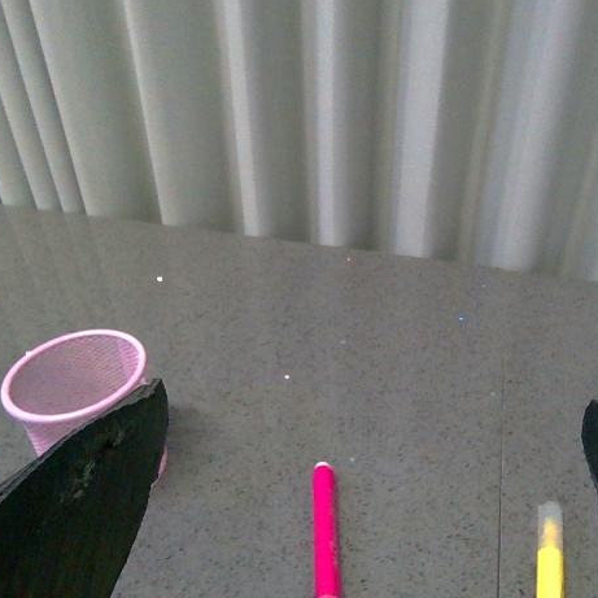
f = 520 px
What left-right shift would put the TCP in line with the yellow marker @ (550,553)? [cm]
Right: 12.7 cm
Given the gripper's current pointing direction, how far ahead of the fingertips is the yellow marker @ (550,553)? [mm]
121 mm
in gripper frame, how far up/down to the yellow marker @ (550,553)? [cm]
Down: 23.3 cm
